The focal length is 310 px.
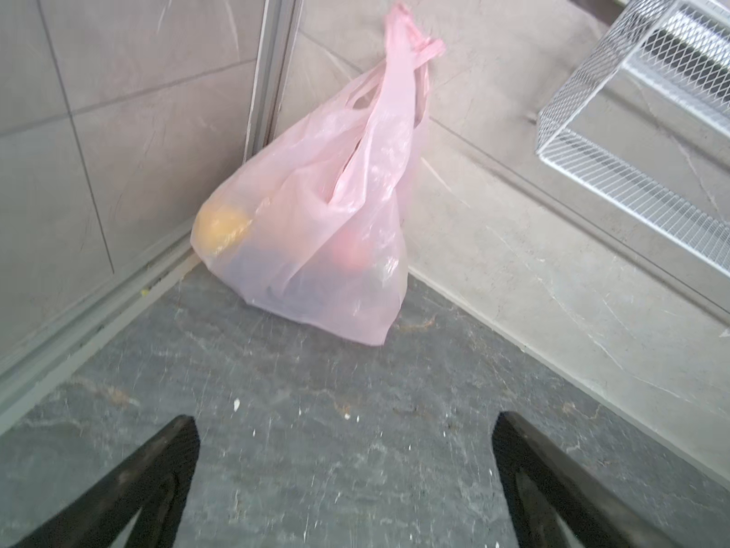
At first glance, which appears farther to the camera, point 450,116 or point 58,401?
point 450,116

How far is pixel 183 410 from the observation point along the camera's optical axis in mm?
310

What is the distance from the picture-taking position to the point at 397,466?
1.220ft

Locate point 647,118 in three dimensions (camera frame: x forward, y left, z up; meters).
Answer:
(0.355, -0.315, 0.163)

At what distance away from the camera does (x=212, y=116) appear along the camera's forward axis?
1.323ft

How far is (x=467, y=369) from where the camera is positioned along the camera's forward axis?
19.58 inches

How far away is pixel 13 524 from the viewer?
0.227m

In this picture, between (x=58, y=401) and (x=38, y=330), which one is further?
(x=38, y=330)

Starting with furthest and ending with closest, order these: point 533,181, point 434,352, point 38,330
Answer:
point 434,352, point 533,181, point 38,330

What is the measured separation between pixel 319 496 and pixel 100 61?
428mm

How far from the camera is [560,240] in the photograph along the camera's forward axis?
0.472 metres

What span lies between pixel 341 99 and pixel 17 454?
0.438m

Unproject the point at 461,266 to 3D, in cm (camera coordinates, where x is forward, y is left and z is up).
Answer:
(55.4, -16.9, 1.4)

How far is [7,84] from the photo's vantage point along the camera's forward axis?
0.635ft

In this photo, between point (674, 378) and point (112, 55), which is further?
point (674, 378)

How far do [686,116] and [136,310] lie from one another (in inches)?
25.32

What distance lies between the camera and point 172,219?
17.50 inches

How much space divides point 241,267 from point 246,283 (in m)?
0.020

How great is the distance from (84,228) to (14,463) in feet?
0.679

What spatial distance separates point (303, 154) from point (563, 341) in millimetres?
541

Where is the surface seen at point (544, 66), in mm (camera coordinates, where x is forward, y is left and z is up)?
(356, -206, 223)

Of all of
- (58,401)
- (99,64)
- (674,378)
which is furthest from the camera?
(674,378)

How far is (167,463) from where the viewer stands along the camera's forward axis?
0.076 meters
